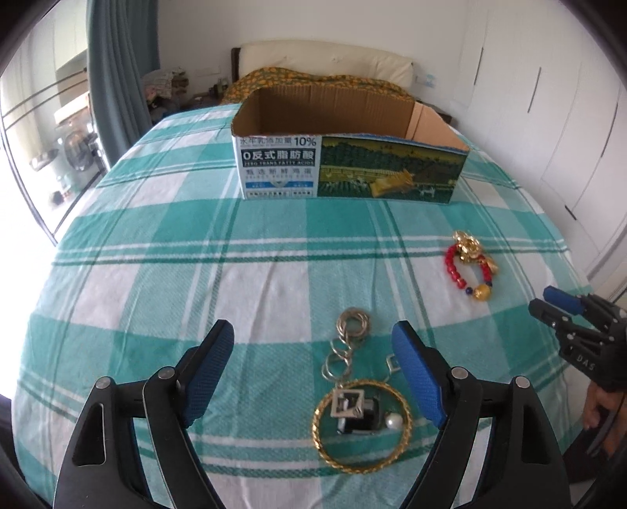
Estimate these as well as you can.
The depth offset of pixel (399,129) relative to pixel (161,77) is -991mm.
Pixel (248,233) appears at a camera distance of 235mm.
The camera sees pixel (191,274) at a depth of 199mm.
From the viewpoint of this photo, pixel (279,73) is 1564mm away.
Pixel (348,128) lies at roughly 388mm from the camera.
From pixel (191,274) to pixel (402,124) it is 424mm.
